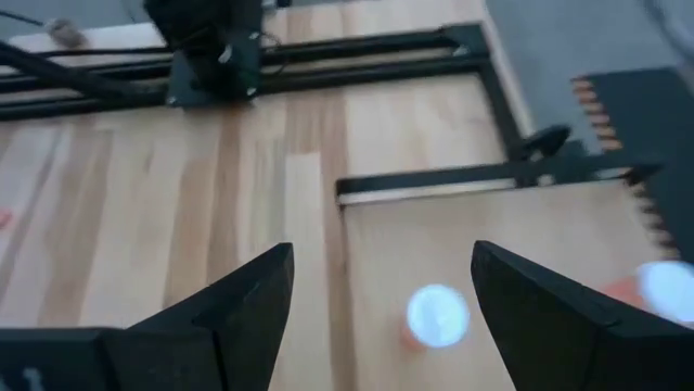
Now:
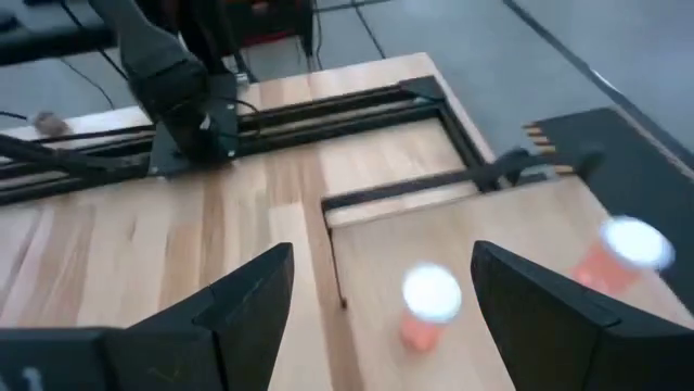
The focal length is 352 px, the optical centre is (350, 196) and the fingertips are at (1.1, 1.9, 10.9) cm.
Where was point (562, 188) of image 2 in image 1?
[604, 191]
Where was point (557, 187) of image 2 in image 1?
[599, 189]
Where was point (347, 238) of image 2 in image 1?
[358, 217]
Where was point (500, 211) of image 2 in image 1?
[529, 207]
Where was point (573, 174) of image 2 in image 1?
[621, 177]
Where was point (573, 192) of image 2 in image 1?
[615, 198]
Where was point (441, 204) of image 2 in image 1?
[468, 196]
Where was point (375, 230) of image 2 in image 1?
[389, 212]
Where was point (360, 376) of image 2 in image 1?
[355, 368]
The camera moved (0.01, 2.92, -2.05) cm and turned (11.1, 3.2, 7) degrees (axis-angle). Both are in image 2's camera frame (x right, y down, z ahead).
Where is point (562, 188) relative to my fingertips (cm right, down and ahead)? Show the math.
Match in image 1: (604, 191)
Lens distortion: small
With the camera's turn undone = (604, 191) rotated by (-11.1, -3.2, -7) degrees = (579, 229)
Shift in y = 229 - 188 = 41 px
Pixels from centre = 229 - 196 = 33 px
Depth = (focal length * move down - pixels from centre * move ahead) / shift = (352 * 2.92 - 33 * (-2.05)) / 41 = (1027.84 - (-67.65)) / 41 = 1095.49 / 41 = 26.7 cm
Right of the camera ~ 16.2 cm
Down from the camera ~ -0.6 cm
Offset = (right, down, depth) - fingertips = (16.2, -0.6, 26.7) - (1.1, 1.9, 10.9) = (15.1, -2.5, 15.8) cm
Between the fingers? no
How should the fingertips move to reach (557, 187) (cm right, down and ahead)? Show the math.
Match in image 1: (599, 189)
Lens distortion: small
With the camera's turn undone = (599, 189) rotated by (-11.1, -3.2, -7) degrees = (574, 228)
Shift in y = 228 - 187 = 41 px
Pixels from centre = 228 - 196 = 32 px
Depth = (focal length * move down - pixels from centre * move ahead) / shift = (352 * 2.92 - 32 * (-2.05)) / 41 = (1027.84 - (-65.6)) / 41 = 1093.44 / 41 = 26.7 cm
Right of the camera = (x - centre x) * depth / focal length = (557 - 350) * 26.7 / 352 = 15.7 cm
Down from the camera = (y - centre y) * depth / focal length = (187 - 196) * 26.7 / 352 = -0.7 cm
Offset = (right, down, depth) - fingertips = (15.7, -0.7, 26.7) - (1.1, 1.9, 10.9) = (14.6, -2.6, 15.8) cm
Between the fingers? no
